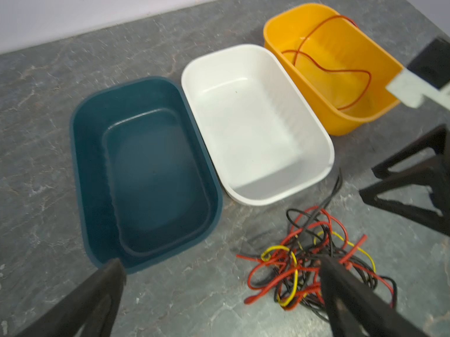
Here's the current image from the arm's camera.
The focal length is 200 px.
Query: Gripper needs to go left or right to reach the blue tub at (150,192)?
Result: left
Query: how far forward along the gripper's pointing direction is the white bin at (265,137) relative to the finger tips
Result: about 26 cm
Query: Which side would I find the white bin at (265,137) on relative to my fingers, left or right?
Result: right
Query: Looking at this photo, what's the depth of the blue tub?
Result: about 31 cm
Query: For alignment with the yellow bin at (346,104), is a rightward move of the end effector required?
Result: yep
Query: What forward advance puts the fingertips level with the yellow bin at (346,104)?
Result: about 31 cm
